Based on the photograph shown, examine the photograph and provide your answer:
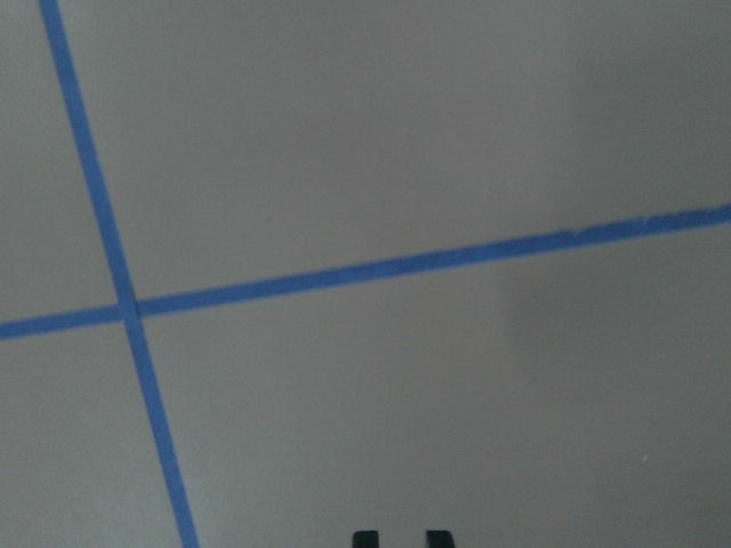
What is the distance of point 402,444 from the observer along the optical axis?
0.915 ft

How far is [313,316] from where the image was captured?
0.273 metres

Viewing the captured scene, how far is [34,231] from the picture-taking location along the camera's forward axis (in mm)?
279

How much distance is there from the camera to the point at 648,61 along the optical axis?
0.797 feet

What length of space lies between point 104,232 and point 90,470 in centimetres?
13.5

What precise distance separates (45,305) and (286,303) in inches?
5.18

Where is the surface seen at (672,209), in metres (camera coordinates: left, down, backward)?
(-0.145, -0.032, -0.251)

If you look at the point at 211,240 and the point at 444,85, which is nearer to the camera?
the point at 444,85

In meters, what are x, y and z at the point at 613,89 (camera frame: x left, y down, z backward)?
(-0.115, -0.087, -0.246)

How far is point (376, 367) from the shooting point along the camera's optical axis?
27.4cm

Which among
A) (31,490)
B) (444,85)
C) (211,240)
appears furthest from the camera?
(31,490)

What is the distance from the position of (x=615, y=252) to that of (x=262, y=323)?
179 millimetres

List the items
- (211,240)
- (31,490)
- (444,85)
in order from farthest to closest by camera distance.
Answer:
(31,490) → (211,240) → (444,85)

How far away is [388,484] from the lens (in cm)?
28.3

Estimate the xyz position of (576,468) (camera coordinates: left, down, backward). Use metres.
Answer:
(-0.108, 0.099, -0.273)

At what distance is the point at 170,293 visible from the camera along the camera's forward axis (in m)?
0.278

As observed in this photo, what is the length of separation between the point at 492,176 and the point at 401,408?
0.126m

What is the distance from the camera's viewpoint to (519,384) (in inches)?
10.59

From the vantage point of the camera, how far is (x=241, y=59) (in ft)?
0.845

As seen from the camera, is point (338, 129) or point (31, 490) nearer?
point (338, 129)

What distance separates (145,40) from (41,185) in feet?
0.303

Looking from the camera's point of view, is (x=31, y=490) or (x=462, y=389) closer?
(x=462, y=389)

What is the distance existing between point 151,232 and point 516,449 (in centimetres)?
21.9
